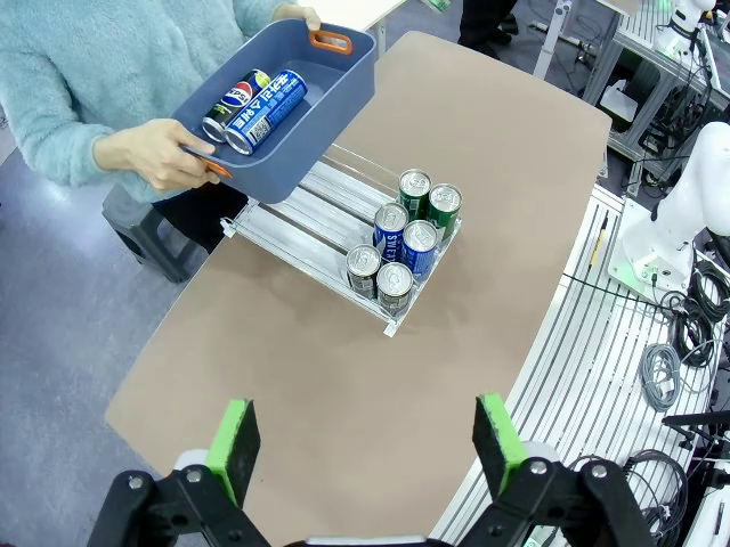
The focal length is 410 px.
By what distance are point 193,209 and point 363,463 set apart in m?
0.684

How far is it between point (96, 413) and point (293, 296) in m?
1.441

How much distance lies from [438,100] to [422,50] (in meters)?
0.201

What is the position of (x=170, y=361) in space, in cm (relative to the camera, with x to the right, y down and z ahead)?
(-35.7, 15.4, 67.7)

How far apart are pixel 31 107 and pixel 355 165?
61.8 cm

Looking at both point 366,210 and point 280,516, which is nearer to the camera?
point 280,516

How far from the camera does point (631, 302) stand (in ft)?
2.720

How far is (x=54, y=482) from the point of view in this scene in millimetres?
1340

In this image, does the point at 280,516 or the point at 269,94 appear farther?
the point at 280,516

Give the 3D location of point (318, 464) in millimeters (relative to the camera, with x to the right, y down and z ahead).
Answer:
(-78, 301, 611)

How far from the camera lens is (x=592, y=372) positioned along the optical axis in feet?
2.549

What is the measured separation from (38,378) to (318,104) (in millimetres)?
2030

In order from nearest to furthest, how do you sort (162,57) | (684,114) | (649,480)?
(162,57), (649,480), (684,114)

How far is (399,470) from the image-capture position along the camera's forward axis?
1.980ft

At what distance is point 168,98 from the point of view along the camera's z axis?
1.930 ft

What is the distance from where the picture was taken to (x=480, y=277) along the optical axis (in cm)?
71.8

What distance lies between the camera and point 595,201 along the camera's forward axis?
0.940 metres

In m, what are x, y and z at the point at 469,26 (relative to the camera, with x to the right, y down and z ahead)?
(0.548, -1.344, 1.875)

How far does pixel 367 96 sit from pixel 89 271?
183.8 cm

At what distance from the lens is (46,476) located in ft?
4.415

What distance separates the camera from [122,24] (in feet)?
1.515

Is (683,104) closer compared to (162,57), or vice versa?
(162,57)

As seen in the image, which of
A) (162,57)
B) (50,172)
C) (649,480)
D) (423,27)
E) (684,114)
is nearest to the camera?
(50,172)
